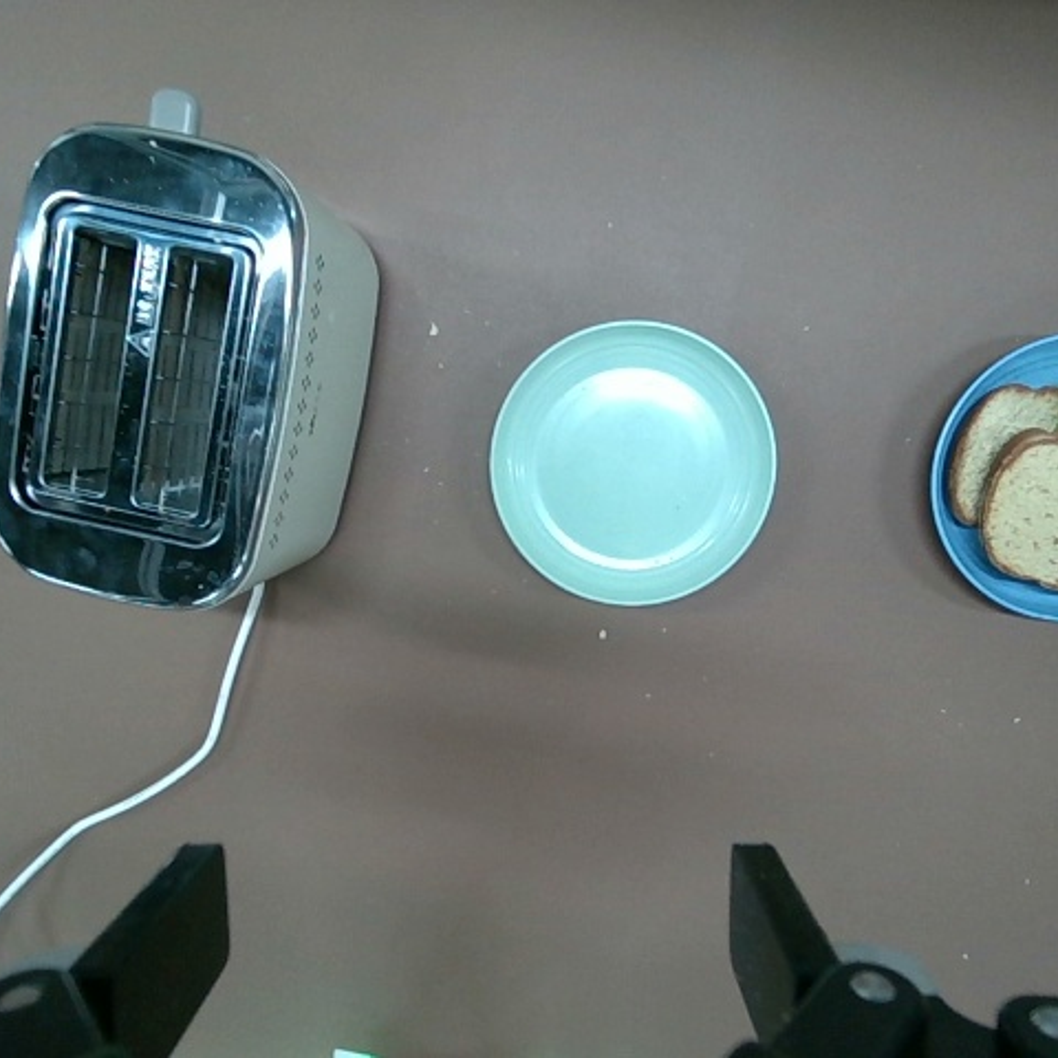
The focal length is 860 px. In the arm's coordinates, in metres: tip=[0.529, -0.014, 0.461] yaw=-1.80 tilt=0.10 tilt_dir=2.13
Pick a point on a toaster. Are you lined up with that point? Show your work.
Toaster: at (192, 307)
Spot straight below the gripper: (570, 520)
Gap right in the image ≈ -0.202 m
Gap up in the image ≈ 0.142 m
Image right, in the arm's axes = (cos(yaw), sin(yaw)) = (cos(-1.80), sin(-1.80)) = (-0.227, -0.974)
Image up, in the arm's axes = (-sin(yaw), cos(yaw)) = (0.974, -0.227)
Move = gap right × image right + gap up × image up = -0.202 × (-0.227, -0.974) + 0.142 × (0.974, -0.227) = (0.184, 0.165) m
New position = tip + move = (0.529, -0.014) + (0.184, 0.165) = (0.713, 0.151) m
Distance to move = √(0.184² + 0.165²) = 0.247 m
Lined up (within 0.02 m)? 0.247 ≥ 0.02, so no
